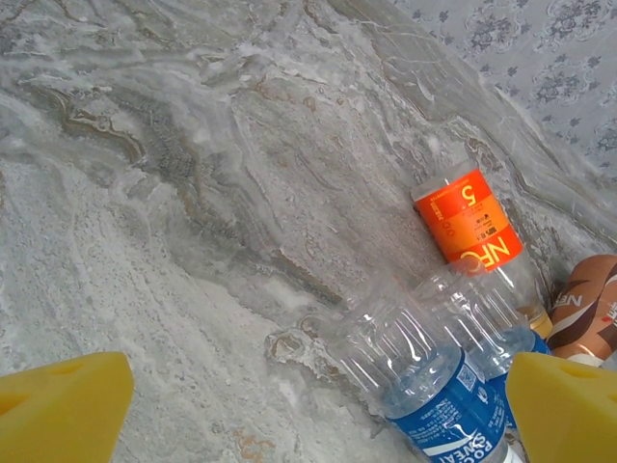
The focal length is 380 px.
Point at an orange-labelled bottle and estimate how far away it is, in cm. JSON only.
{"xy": [472, 227], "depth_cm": 29.5}
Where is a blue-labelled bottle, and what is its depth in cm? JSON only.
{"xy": [434, 386], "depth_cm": 22.7}
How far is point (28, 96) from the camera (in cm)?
24.6
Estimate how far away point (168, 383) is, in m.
0.220
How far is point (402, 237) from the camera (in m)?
0.332
